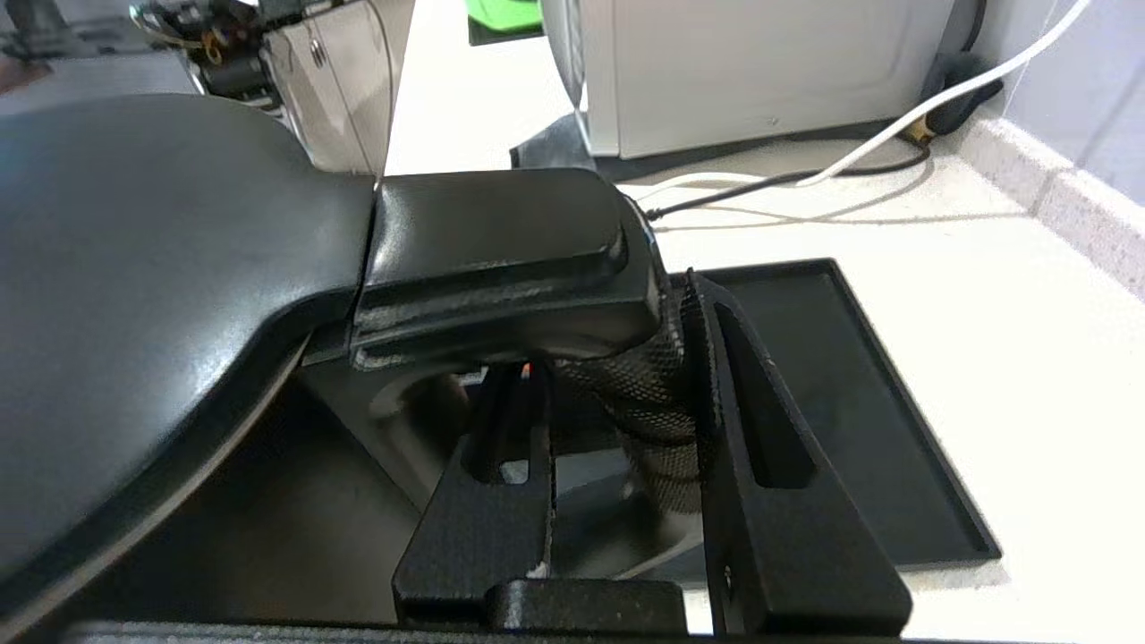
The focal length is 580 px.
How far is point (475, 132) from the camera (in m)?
0.748
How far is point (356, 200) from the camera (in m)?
0.083
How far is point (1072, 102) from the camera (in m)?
0.464
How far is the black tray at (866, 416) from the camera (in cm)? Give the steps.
Physical size ≈ 24.2 cm
Edges: (769, 267), (960, 561)
Apparent size = √((960 − 769)² + (561 − 267)²) = 351 px
Depth = focal length × physical size / apparent size = 580 × 24.2 / 351 = 40.0 cm
